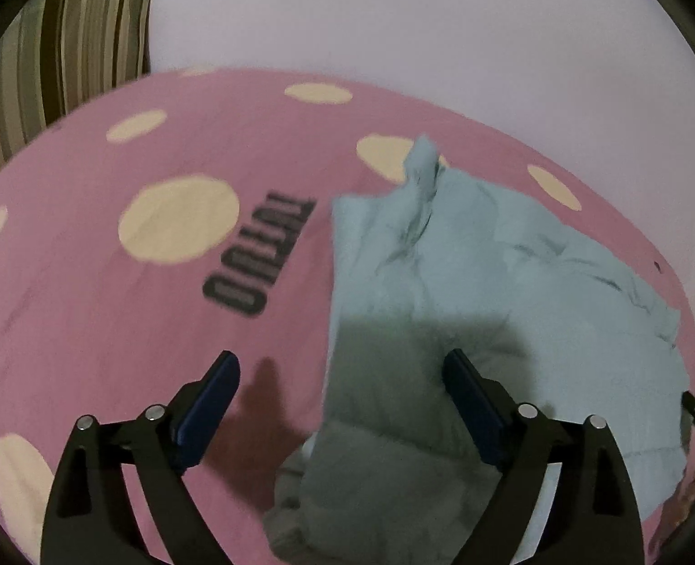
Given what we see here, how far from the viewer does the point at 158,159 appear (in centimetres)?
20.7

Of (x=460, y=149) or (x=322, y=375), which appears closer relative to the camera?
(x=322, y=375)

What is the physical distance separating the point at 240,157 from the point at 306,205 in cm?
8.9

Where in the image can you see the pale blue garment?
(501, 281)

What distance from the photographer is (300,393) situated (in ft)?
0.420

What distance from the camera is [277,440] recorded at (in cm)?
11.4

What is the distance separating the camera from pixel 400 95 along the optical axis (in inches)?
16.09

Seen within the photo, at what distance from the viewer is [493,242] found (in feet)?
0.590

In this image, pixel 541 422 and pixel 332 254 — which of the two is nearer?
pixel 541 422

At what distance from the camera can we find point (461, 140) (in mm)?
315

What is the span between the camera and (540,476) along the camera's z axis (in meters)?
0.042

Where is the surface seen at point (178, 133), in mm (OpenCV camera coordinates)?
(-188, -167, 240)

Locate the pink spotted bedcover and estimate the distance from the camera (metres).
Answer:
(115,304), 0.127 metres

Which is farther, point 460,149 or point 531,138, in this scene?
point 531,138

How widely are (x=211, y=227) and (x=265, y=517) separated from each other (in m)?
0.174

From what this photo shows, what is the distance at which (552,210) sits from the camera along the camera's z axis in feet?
0.852

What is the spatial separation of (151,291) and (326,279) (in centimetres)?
10.8

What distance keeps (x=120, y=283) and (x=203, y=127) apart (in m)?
0.212

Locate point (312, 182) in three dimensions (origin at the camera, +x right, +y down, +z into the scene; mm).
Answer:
(-28, -79, 212)
